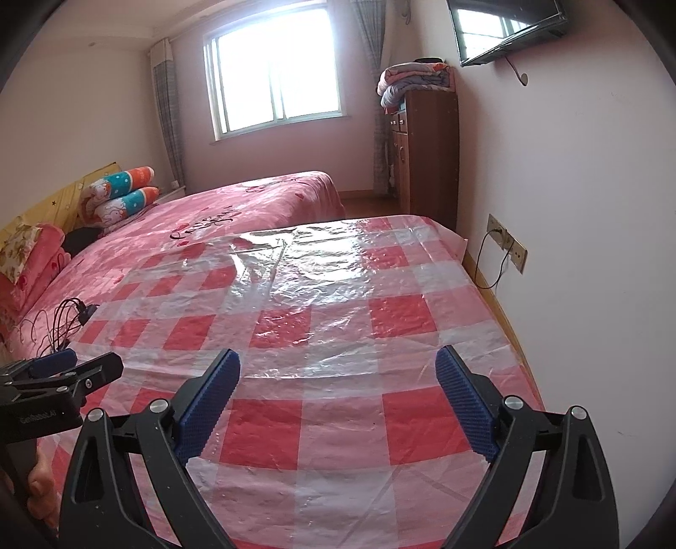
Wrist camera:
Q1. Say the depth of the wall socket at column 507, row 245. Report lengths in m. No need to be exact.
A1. About 0.87 m.

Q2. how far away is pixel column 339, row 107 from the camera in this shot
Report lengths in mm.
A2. It's about 2102 mm away.

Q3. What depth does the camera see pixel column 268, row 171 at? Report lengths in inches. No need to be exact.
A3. Approximately 97 in.

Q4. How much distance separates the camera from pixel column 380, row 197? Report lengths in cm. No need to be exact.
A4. That's 244 cm.

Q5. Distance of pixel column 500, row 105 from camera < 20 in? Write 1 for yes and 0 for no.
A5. 0

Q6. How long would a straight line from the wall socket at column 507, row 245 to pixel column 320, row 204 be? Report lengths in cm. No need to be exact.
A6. The distance is about 90 cm.

